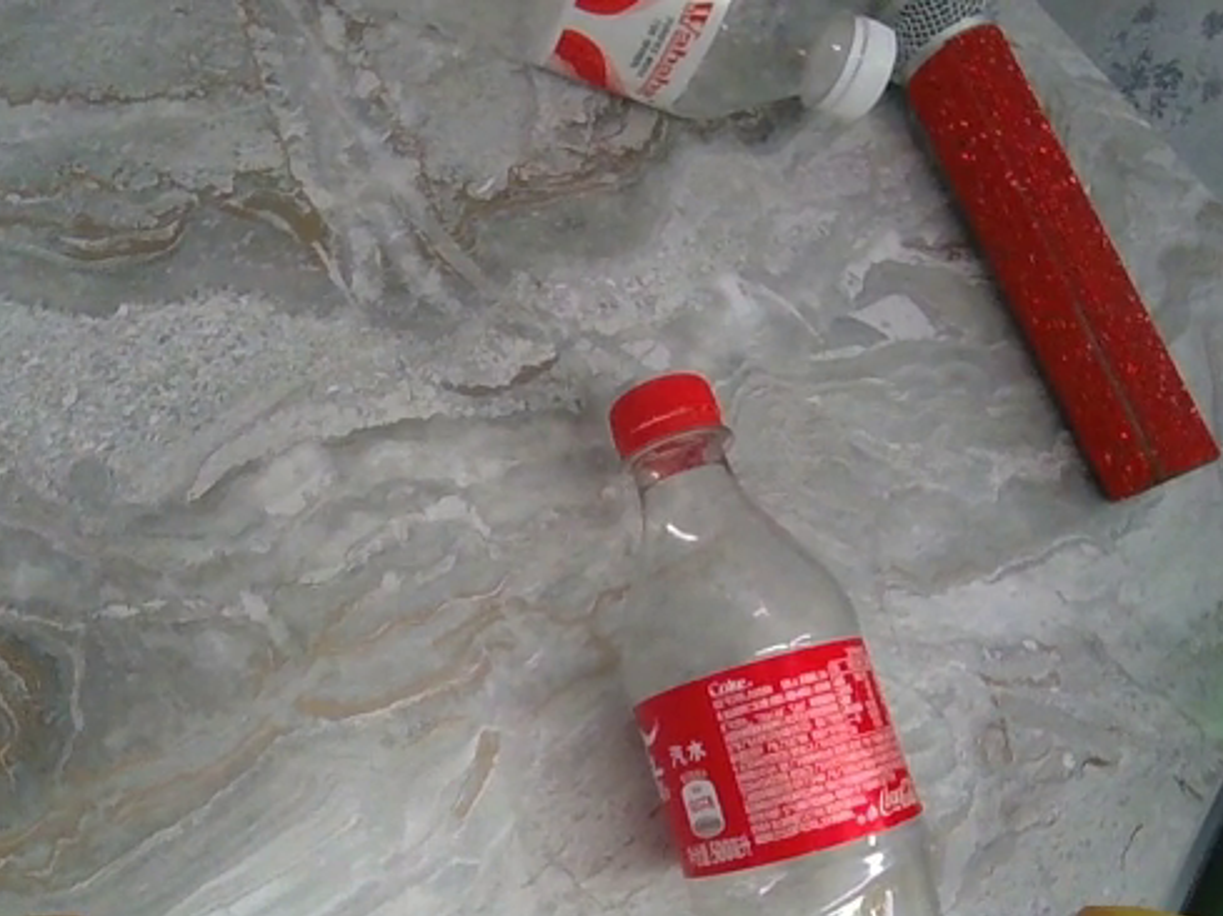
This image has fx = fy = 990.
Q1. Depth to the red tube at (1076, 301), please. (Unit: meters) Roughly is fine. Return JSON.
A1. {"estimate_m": 0.36}

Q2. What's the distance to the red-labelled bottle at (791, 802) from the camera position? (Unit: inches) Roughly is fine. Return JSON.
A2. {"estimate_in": 9}

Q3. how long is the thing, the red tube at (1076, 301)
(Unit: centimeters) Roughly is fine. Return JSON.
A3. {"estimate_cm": 18}

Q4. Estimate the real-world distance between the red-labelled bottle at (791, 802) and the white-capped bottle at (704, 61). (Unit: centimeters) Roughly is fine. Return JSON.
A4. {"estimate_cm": 24}

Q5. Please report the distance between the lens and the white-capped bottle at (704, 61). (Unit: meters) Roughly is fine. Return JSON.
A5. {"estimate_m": 0.32}

